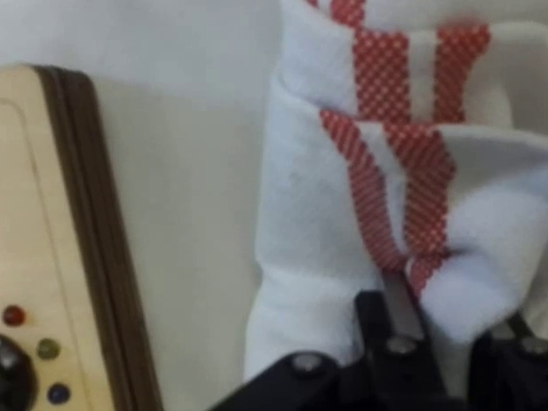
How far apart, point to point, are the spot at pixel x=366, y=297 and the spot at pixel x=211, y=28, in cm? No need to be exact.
About 8 centimetres.
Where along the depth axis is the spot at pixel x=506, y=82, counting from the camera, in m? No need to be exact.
About 0.13 metres.
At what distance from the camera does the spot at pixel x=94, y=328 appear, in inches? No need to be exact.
About 7 inches.
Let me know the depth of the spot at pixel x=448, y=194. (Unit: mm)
About 136 millimetres.
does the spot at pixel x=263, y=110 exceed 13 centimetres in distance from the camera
Yes.
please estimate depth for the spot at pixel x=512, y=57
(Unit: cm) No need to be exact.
About 13 centimetres.
